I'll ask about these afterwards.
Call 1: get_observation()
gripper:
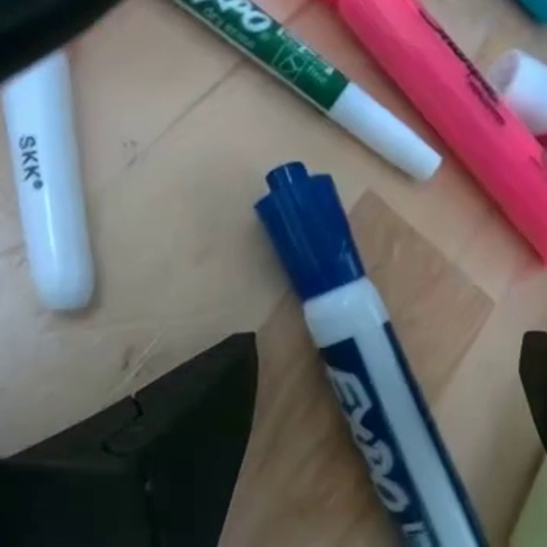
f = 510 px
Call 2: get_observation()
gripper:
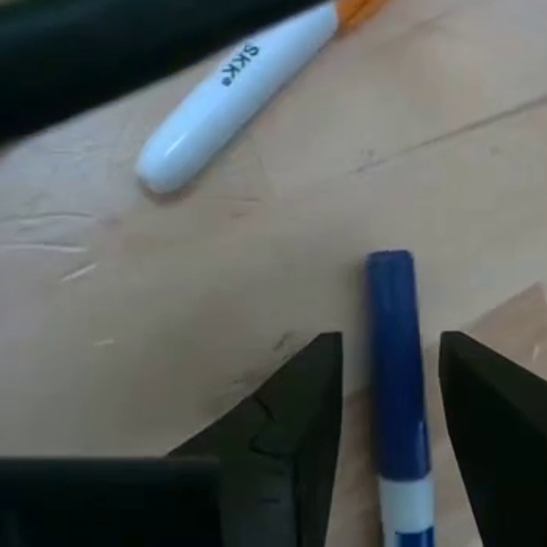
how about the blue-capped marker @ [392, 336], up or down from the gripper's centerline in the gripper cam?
Move the hand up.
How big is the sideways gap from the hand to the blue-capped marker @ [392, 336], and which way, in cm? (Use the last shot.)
Roughly 0.2 cm to the left.
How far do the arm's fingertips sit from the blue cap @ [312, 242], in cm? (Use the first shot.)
3.1 cm in a straight line.
